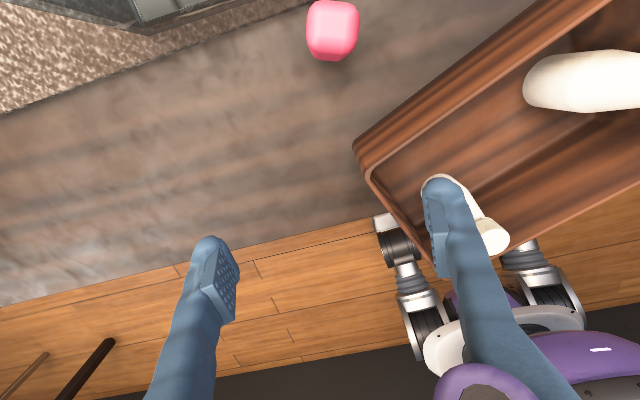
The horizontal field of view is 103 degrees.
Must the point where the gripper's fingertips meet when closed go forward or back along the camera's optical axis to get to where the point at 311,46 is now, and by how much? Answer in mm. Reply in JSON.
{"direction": "forward", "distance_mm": 36}

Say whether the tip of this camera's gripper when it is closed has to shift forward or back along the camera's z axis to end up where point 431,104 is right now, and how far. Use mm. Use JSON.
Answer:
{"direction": "forward", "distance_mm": 68}

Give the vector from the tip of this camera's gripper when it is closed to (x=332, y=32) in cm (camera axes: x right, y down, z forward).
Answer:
(0.6, -12.2, 2.8)

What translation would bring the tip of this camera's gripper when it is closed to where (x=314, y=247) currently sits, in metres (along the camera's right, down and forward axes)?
(-0.029, 0.216, 1.120)

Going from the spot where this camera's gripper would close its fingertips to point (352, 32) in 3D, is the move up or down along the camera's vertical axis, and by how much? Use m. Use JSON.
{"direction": "up", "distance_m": 0.123}

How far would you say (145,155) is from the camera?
291 mm

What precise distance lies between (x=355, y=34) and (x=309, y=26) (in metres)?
0.030

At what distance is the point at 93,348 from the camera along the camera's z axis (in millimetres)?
1594

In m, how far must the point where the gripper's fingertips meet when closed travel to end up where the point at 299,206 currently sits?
0.185

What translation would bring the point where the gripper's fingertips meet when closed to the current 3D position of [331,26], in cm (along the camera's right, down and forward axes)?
(0.5, -12.5, 2.7)

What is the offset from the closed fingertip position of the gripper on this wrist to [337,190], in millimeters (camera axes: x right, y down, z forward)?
(19, -27, 173)

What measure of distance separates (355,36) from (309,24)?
3.1 cm

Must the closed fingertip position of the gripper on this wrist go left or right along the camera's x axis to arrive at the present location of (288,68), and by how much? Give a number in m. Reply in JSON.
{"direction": "left", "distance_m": 0.033}

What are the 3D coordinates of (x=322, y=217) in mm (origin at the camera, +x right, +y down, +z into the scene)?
(3, 22, 324)

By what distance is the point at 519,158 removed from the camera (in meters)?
0.285

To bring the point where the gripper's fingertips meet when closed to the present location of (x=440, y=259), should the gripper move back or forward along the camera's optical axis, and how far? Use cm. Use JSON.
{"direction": "back", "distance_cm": 4.0}

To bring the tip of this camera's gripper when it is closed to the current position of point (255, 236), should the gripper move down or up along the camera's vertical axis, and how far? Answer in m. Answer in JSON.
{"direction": "down", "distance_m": 0.032}

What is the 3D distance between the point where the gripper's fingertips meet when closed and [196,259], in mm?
63

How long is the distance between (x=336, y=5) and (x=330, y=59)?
0.205 feet

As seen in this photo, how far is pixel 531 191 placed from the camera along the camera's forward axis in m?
0.249
